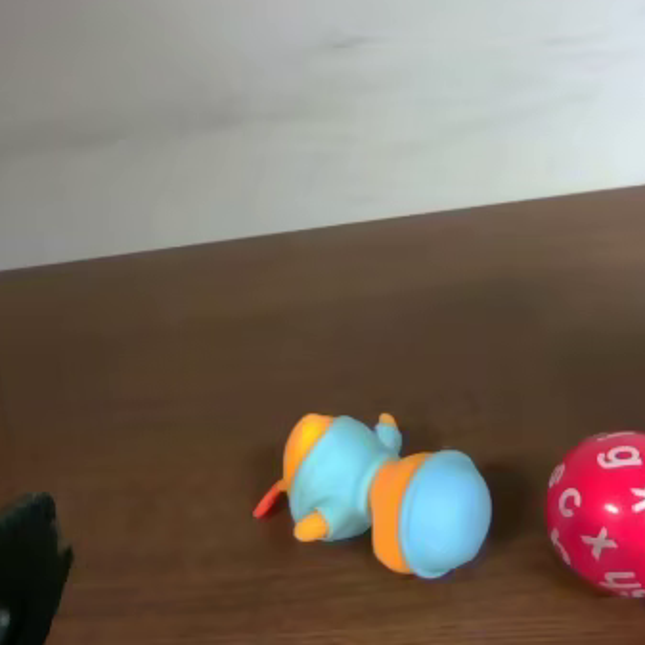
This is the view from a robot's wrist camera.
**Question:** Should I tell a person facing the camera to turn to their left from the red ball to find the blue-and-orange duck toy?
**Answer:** no

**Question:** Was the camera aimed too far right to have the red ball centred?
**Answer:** no

